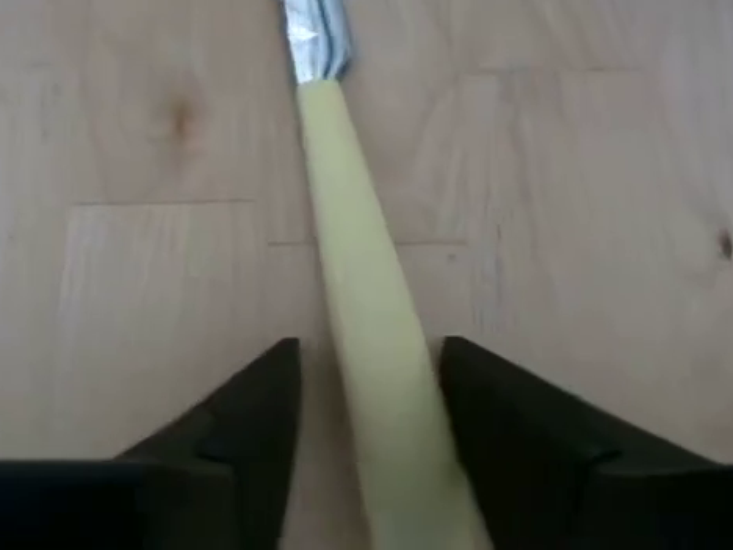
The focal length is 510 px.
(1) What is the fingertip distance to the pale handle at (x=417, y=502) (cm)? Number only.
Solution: 3.1
